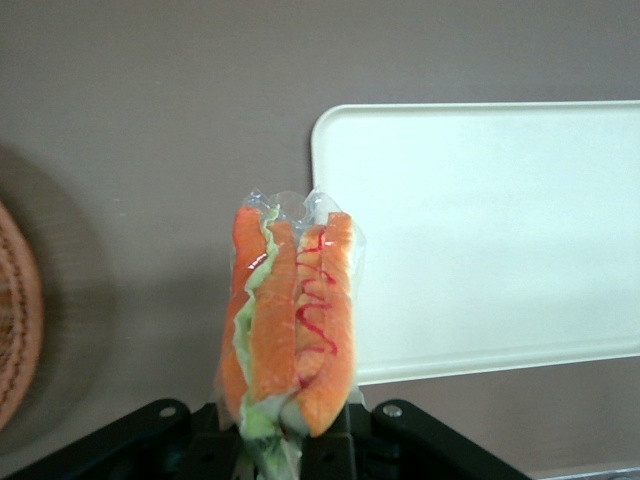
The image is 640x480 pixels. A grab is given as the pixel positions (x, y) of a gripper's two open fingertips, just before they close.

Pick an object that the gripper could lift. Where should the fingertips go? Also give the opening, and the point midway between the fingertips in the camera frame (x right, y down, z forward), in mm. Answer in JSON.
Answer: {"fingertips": [[348, 86], [367, 129]], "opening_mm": 43, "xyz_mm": [33, -127, 360]}

